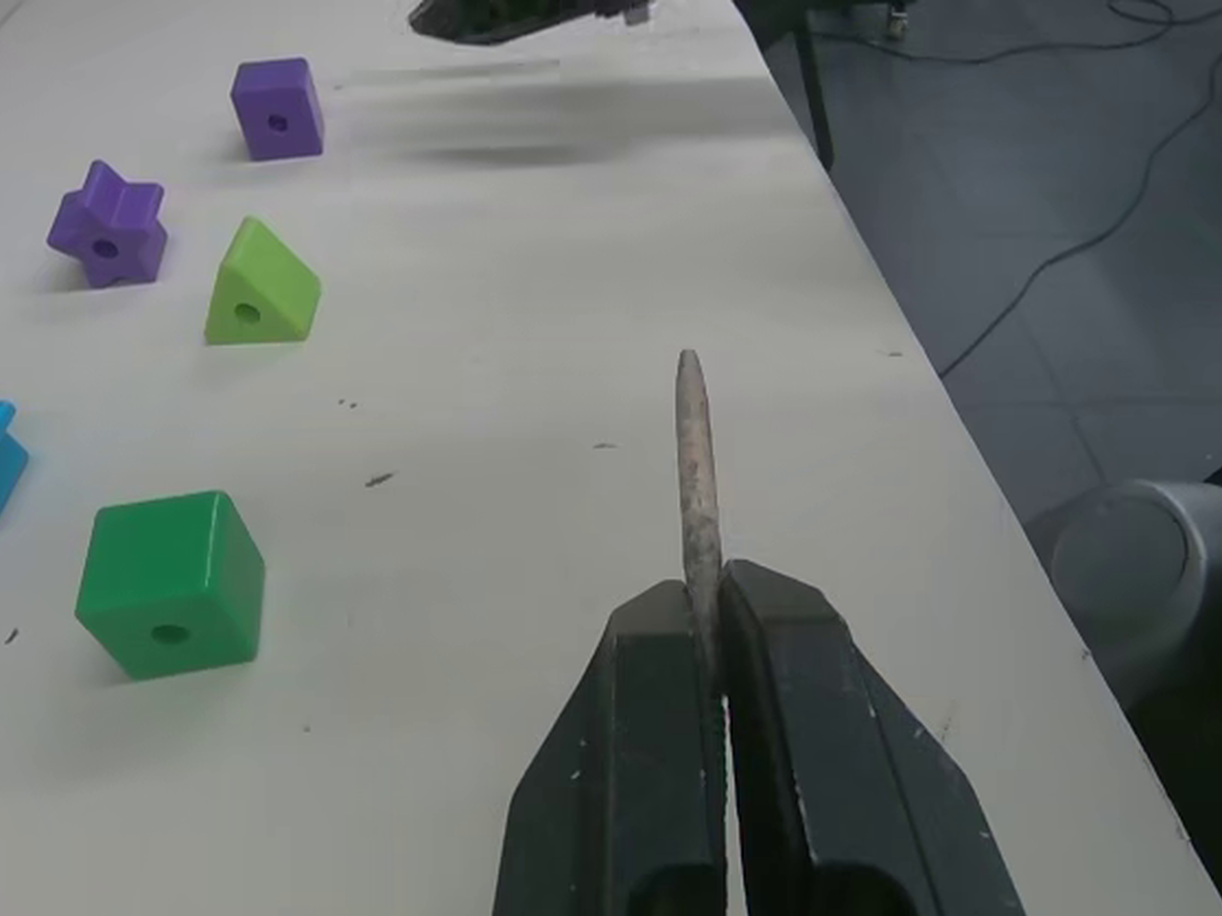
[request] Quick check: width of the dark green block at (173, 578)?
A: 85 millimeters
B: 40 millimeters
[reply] B
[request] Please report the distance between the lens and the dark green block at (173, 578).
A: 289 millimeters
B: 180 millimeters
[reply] B
